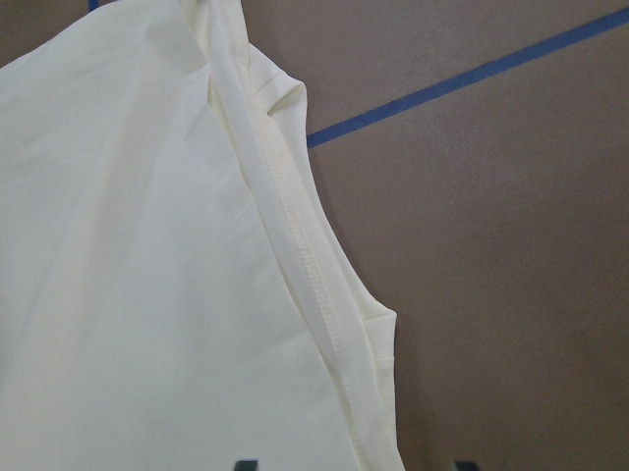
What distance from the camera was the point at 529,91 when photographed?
0.268 m

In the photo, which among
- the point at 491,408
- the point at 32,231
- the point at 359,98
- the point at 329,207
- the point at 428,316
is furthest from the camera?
the point at 32,231

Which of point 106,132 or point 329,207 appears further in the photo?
point 106,132

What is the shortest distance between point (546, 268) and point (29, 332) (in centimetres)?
31.5

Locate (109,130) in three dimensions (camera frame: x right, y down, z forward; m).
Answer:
(-0.161, -0.082, 0.355)

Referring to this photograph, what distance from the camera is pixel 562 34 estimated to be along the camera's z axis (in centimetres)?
27.5

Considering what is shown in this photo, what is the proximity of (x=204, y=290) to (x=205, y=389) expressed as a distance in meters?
0.057

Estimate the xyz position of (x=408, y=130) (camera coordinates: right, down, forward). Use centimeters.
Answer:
(5.7, -6.5, 28.2)

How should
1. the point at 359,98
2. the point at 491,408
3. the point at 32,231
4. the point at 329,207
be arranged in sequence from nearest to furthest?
the point at 491,408 < the point at 329,207 < the point at 359,98 < the point at 32,231

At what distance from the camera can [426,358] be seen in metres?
0.232

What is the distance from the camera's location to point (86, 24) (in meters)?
0.411

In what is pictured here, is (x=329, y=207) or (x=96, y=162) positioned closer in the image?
(x=329, y=207)

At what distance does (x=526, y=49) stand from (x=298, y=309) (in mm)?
211

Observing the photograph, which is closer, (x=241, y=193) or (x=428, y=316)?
(x=428, y=316)

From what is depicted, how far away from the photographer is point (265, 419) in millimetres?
239

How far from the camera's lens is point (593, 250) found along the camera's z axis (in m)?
0.228

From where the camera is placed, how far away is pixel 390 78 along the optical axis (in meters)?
0.299

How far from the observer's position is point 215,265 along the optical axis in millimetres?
278

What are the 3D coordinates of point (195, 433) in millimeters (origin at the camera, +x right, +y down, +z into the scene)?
(-65, 107, 245)

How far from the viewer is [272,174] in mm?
282

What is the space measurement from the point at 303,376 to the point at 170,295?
0.098 metres

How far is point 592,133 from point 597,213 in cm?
4.8

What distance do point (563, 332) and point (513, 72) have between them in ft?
0.514
